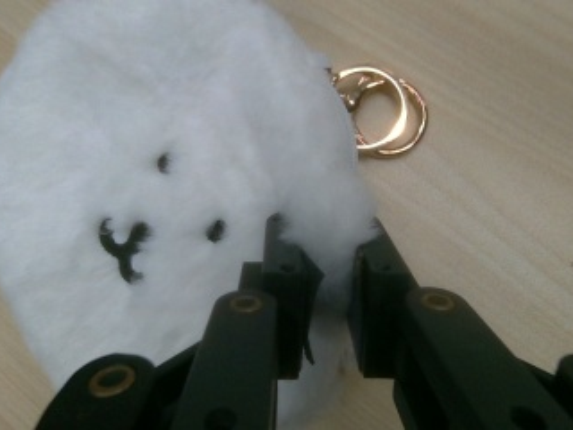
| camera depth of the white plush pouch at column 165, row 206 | 4.8 in. |
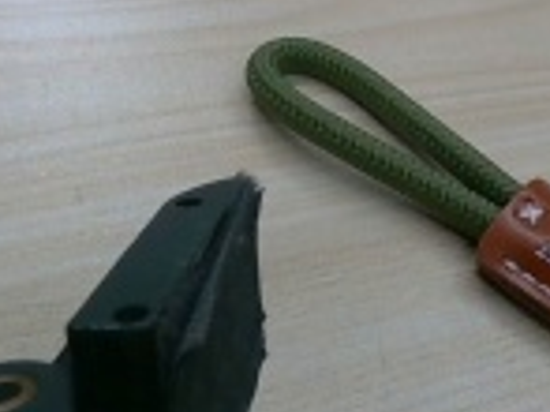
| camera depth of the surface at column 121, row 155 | 6.4 in. |
